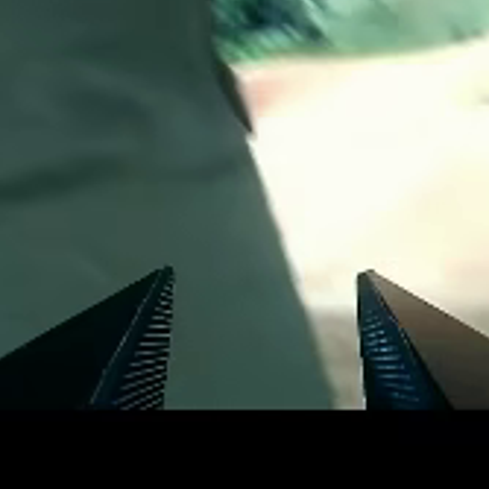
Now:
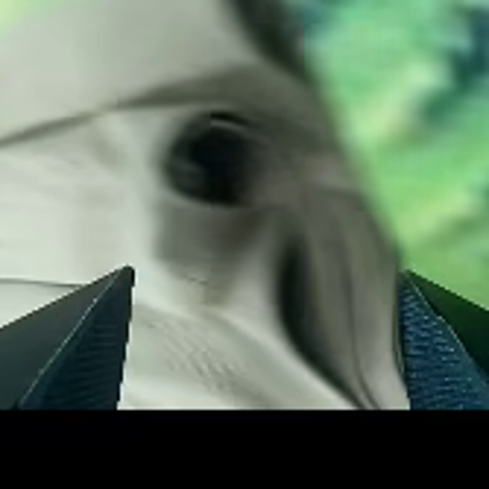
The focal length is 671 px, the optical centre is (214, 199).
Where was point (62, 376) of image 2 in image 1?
on the gripper
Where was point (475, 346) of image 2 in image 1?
on the gripper
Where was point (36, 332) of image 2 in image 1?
on the gripper
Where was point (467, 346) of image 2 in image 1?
on the gripper
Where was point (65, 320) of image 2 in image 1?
on the gripper
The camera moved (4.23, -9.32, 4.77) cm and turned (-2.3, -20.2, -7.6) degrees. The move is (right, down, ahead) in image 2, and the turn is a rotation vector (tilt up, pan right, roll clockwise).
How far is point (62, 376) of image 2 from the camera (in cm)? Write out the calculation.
Match in image 1: it moves with the camera, so can't triangulate
Depth by eye ≈ 13.6 cm
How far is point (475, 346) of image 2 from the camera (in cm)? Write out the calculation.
Match in image 1: it moves with the camera, so can't triangulate
Depth by eye ≈ 13.7 cm
